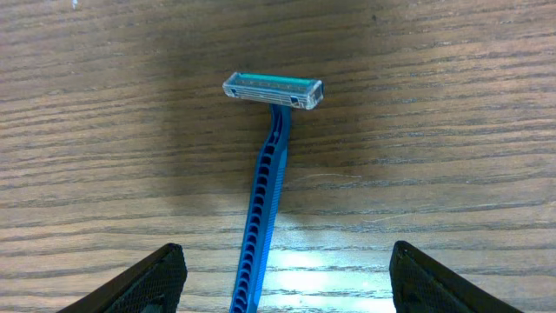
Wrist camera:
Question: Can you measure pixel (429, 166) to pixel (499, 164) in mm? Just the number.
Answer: 29

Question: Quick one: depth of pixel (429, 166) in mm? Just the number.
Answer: 123

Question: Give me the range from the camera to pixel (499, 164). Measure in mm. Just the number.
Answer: 120

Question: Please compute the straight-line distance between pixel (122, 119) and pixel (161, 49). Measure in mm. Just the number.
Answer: 38

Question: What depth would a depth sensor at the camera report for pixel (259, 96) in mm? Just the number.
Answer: 113

